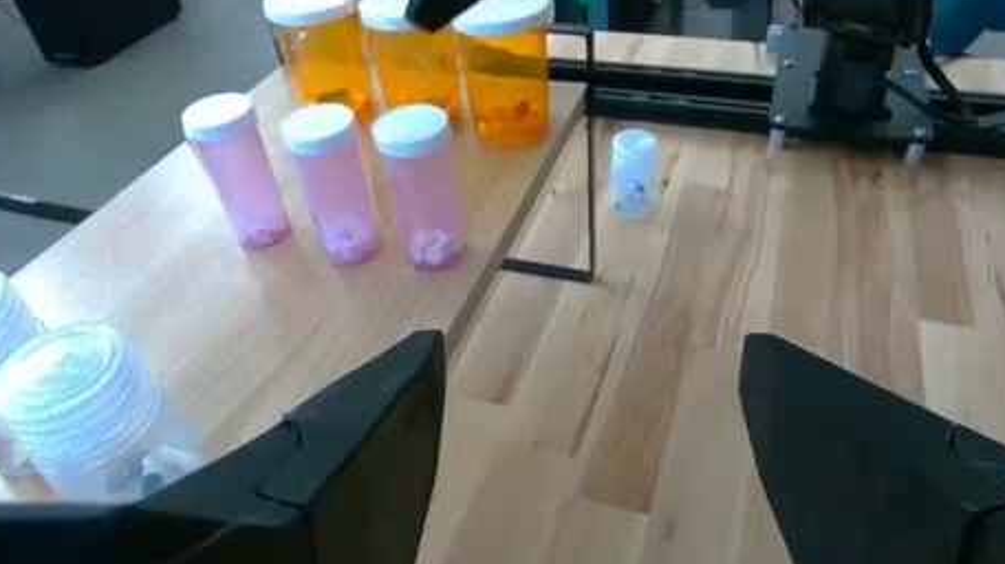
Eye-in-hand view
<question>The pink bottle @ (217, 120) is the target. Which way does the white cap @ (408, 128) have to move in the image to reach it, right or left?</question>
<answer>left</answer>
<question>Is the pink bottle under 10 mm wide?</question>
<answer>No</answer>
